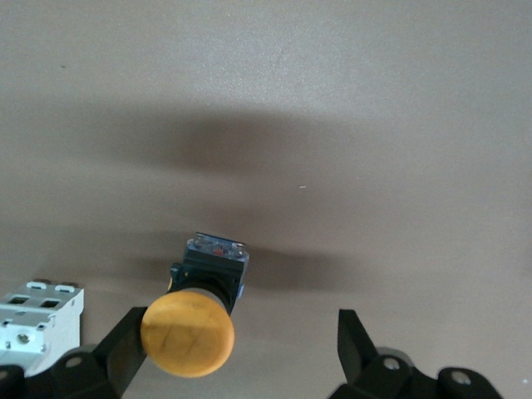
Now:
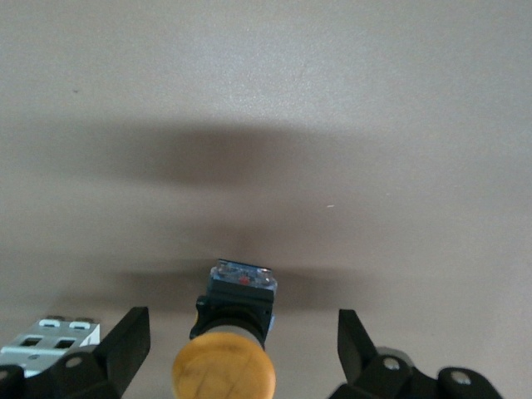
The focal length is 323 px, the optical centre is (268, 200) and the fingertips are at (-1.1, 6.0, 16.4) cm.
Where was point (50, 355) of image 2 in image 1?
[35, 313]
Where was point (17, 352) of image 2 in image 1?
[5, 308]
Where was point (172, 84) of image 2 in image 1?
[156, 64]
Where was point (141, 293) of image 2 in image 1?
[124, 261]
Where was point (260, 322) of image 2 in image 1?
[228, 288]
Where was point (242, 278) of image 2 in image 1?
[216, 249]
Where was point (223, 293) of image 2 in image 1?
[197, 262]
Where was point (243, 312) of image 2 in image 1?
[213, 278]
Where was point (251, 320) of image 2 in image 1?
[219, 286]
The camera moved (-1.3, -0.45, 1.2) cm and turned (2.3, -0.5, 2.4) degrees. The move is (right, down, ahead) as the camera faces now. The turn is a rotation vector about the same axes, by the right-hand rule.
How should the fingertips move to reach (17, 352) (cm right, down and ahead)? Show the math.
Match in image 1: (5, 308)
Lens distortion: small
Without the rotation = (5, 308) rotated by (-2.3, 0.5, -2.4) degrees = (11, 333)
Disparity in y = 333 − 352 = -19 px
Pixels from centre = 333 − 200 = 133 px
Depth = (focal length × move down − pixels from centre × move ahead) / disparity = (323 × (-0.45) − 133 × 1.2) / (-19) = (-145.35 − 159.6) / (-19) = -304.95 / (-19) = 16.1 cm
Right of the camera = (x − centre x) × depth / focal length = (17 − 268) × 16.1 / 323 = -12.5 cm
Down from the camera = (y − centre y) × depth / focal length = (352 − 200) × 16.1 / 323 = 7.6 cm
Offset = (right, down, depth) − fingertips = (-12.5, 7.6, 16.1) − (-1.1, 6.0, 16.4) = (-11.4, 1.6, -0.3) cm
Is that point where the fingertips would close? no
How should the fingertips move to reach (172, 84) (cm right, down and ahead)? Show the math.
Match in image 1: (156, 64)
Lens distortion: small, but the parallax is too slight for a reliable depth
Depth by eye ≈ 16.3 cm
Right of the camera = (x − centre x) × depth / focal length = (172 − 268) × 16.3 / 323 = -4.8 cm
Down from the camera = (y − centre y) × depth / focal length = (84 − 200) × 16.3 / 323 = -5.9 cm
Offset = (right, down, depth) − fingertips = (-4.8, -5.9, 16.3) − (-1.1, 6.0, 16.4) = (-3.7, -11.9, -0.1) cm
Is that point where the fingertips would close? no
